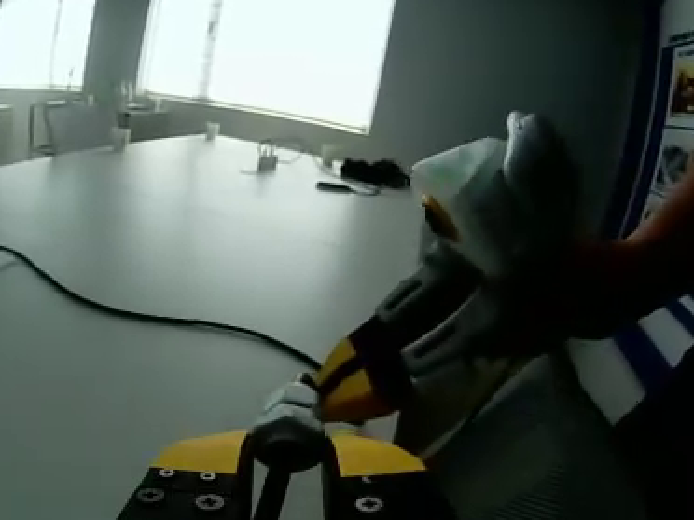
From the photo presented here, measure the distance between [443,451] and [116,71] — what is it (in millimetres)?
3574

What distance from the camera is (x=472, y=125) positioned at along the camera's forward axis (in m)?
2.215

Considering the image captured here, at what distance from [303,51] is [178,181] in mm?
1834

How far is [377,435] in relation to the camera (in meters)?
0.361

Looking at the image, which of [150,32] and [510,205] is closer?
[510,205]

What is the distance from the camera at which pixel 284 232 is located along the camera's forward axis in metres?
0.831

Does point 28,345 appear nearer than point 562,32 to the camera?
Yes

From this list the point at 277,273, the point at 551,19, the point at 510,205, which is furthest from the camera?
the point at 551,19

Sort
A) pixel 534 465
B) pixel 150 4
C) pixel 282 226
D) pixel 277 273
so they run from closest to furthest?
1. pixel 534 465
2. pixel 277 273
3. pixel 282 226
4. pixel 150 4

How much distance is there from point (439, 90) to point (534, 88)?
0.601 metres

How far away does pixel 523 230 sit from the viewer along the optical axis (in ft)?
0.544

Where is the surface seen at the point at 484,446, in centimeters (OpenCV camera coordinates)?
(11.2, 14.4, 27.3)

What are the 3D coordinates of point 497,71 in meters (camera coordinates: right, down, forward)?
(0.940, -1.111, 2.068)

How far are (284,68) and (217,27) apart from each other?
0.657 metres

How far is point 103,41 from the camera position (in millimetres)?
2600

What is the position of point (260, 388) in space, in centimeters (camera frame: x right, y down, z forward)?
(-8.7, 13.3, 38.5)

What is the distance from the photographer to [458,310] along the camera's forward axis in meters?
0.217

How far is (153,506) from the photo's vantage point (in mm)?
64

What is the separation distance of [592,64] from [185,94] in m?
2.897

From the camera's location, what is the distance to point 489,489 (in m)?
0.244

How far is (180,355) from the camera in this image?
0.394 meters

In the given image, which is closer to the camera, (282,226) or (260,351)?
(260,351)

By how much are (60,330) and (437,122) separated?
90.49 inches
